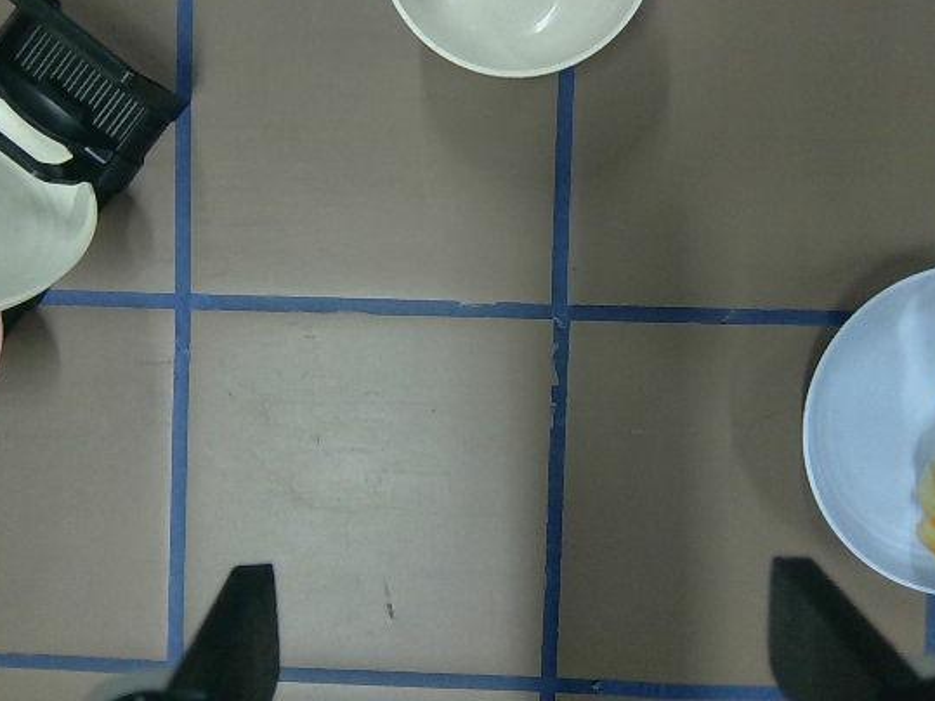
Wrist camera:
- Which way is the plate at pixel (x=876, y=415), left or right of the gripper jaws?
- Looks like right.
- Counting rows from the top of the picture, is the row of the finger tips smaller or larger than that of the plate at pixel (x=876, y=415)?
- The row number is larger for the finger tips.
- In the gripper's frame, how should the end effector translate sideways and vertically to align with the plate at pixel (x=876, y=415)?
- Shift 24.7 centimeters right and 6.1 centimeters down.
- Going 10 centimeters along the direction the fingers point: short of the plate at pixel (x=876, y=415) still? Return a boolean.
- True
